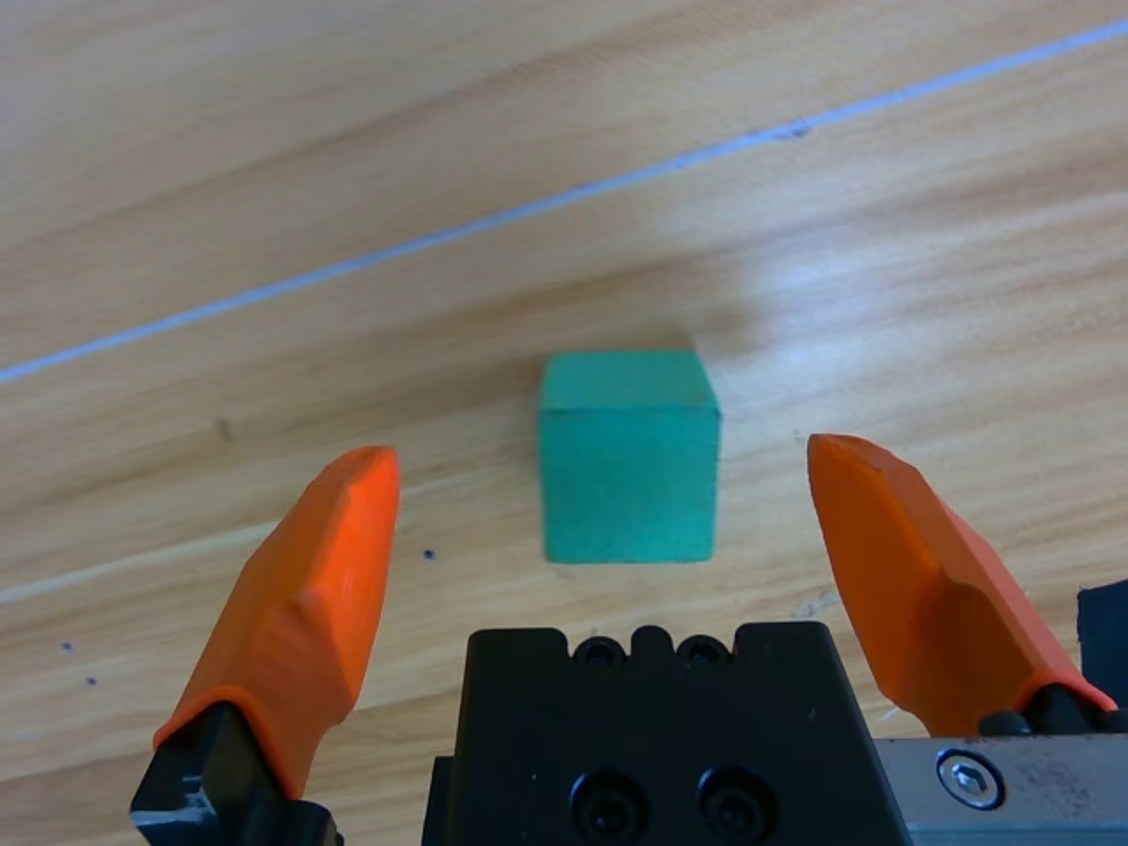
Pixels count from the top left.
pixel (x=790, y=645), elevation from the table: 11.9 cm
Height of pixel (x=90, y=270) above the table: 0.0 cm
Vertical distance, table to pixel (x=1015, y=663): 11.4 cm
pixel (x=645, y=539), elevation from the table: 4.1 cm
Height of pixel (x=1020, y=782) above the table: 13.2 cm
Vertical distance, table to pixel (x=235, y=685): 11.9 cm
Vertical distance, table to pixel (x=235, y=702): 12.1 cm
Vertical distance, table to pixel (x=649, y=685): 12.5 cm
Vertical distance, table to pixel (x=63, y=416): 0.0 cm
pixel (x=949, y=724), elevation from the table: 10.8 cm
